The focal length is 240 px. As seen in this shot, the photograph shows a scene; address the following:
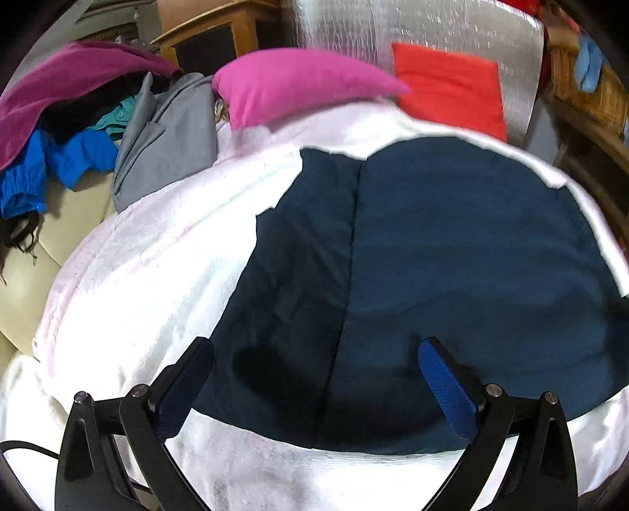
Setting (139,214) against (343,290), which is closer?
(343,290)

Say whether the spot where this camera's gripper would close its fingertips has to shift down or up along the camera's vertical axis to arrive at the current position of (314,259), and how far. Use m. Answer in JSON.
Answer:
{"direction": "up", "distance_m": 0.042}

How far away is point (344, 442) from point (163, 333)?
19.3 centimetres

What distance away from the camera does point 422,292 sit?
5.45 inches

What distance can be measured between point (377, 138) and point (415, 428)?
504 mm

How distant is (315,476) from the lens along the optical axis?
0.401 ft

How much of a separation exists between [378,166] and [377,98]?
40.5cm

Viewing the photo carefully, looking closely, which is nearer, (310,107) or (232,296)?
(232,296)

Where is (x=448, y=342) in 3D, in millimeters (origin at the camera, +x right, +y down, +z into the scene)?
(75, 40, 116)

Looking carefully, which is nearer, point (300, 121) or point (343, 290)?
point (343, 290)

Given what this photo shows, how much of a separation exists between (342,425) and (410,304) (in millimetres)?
79

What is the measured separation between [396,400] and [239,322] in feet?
0.32

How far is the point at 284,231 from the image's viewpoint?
7.49 inches

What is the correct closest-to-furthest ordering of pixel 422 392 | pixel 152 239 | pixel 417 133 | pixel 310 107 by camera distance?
pixel 422 392
pixel 152 239
pixel 310 107
pixel 417 133

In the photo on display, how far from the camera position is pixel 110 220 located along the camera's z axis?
14.31 inches

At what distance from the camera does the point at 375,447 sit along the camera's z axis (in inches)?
3.84

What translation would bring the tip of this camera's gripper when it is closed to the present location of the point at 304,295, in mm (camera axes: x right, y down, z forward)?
(-6, -19, 19)

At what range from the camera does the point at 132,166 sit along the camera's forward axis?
384 millimetres

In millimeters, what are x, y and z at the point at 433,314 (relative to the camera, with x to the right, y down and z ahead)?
(70, 26, 128)

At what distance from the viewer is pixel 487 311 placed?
0.395ft

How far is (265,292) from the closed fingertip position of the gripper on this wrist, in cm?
4.2

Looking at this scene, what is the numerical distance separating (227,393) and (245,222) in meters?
0.22

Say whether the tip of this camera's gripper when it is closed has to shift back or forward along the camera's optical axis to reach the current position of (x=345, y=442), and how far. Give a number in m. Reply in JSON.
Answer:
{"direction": "back", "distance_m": 0.030}

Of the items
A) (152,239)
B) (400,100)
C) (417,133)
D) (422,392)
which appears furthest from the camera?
(400,100)

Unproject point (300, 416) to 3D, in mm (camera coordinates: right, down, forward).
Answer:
(-7, 75, 108)

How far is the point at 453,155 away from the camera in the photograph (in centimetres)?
20.7

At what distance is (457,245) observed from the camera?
0.502 ft
